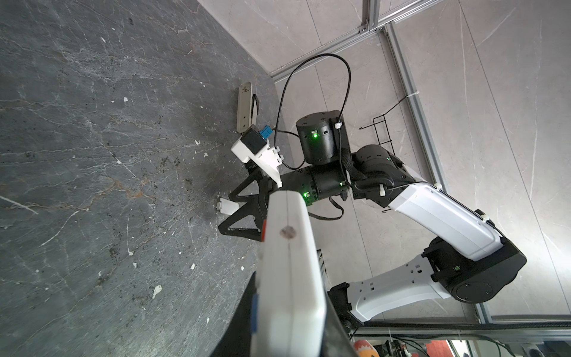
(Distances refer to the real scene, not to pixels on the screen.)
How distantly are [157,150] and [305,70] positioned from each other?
74.7 cm

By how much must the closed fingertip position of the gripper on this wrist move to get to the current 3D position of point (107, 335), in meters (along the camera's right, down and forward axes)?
(-0.159, 0.089, 0.086)

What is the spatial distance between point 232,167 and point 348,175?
0.24m

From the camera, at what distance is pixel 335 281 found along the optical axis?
32.19 inches

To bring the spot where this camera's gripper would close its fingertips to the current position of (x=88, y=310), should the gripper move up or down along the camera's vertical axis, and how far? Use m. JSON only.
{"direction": "down", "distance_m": 0.064}

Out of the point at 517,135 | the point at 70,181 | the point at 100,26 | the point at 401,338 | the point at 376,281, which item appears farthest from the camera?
the point at 401,338

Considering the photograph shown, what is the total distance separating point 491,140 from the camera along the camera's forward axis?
643mm

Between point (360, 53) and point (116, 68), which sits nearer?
point (116, 68)

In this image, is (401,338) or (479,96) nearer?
(479,96)

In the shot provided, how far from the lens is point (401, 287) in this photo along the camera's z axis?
0.40 metres

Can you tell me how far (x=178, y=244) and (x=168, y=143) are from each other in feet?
0.43

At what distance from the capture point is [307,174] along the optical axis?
1.044 ft

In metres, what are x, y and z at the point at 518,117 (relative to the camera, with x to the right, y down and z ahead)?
(0.724, -0.147, 0.620)

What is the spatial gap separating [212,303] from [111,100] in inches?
10.98

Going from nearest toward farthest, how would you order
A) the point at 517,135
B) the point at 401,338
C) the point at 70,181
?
1. the point at 70,181
2. the point at 517,135
3. the point at 401,338

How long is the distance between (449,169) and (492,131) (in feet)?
0.53

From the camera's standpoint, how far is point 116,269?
0.648ft

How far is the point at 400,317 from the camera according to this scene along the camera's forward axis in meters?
0.73

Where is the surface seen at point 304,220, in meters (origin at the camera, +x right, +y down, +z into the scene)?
(0.006, 0.015, 0.064)

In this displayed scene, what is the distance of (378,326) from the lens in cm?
73.6

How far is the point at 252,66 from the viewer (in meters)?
0.67

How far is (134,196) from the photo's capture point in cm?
23.0

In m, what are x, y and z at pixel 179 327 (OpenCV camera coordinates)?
(-0.126, 0.177, 0.239)

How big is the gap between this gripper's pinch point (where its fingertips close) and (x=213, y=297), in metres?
0.26

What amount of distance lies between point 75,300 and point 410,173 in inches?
15.81

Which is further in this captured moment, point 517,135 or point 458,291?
point 517,135

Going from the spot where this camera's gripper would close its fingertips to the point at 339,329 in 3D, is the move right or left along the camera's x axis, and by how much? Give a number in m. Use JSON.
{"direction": "right", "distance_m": 0.018}
